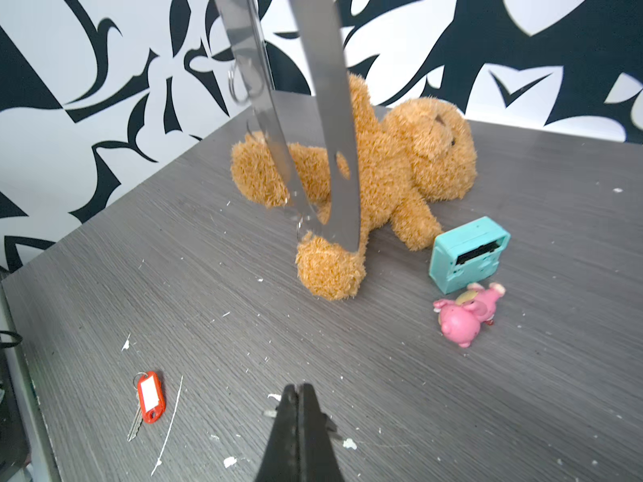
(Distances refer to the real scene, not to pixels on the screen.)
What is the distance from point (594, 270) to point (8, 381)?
2.184 ft

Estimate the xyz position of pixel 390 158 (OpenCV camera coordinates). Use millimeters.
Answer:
(81, -94, 338)

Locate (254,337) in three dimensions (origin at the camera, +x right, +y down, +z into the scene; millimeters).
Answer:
(-78, 102, 299)

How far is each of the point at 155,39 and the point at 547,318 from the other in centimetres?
78.8

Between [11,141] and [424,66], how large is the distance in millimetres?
763

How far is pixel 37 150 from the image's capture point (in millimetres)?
458

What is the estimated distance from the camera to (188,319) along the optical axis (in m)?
0.33

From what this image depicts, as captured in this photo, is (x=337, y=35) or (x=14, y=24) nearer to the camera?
(x=337, y=35)

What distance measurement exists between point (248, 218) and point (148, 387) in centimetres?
24.7

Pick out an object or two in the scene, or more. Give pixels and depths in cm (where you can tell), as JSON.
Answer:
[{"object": "red tag", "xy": [150, 396], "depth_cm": 26.5}, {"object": "turquoise box", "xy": [469, 255], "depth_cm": 28.0}, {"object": "teddy bear", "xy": [402, 166], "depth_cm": 34.1}, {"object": "keyring", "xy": [238, 87]}, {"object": "pink pig", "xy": [467, 313], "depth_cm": 25.4}]

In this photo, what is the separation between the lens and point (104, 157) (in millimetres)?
544

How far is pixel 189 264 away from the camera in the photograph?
1.259ft

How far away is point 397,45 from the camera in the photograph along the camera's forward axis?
54.9 cm

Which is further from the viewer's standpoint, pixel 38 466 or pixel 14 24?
pixel 14 24

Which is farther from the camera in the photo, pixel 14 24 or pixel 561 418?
pixel 14 24

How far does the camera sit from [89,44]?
1.546 ft

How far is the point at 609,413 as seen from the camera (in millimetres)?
226

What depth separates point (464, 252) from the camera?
26.5cm
